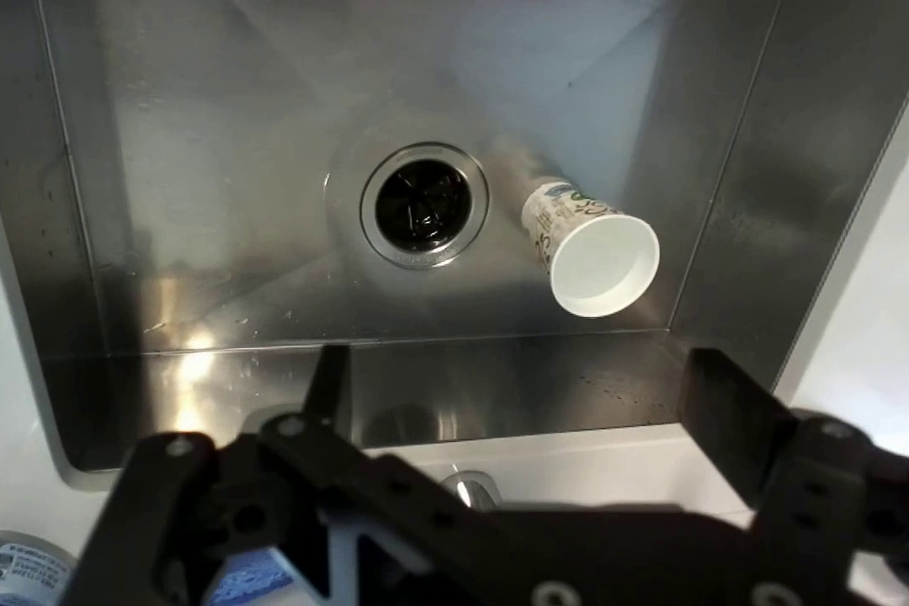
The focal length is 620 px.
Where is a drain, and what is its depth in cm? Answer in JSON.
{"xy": [424, 206], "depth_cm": 56.4}
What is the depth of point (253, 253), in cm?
54.2
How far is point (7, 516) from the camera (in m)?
0.412
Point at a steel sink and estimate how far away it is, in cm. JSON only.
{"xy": [235, 167], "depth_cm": 50.3}
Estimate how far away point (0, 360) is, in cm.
35.6
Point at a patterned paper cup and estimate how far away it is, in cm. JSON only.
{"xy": [572, 222], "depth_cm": 46.6}
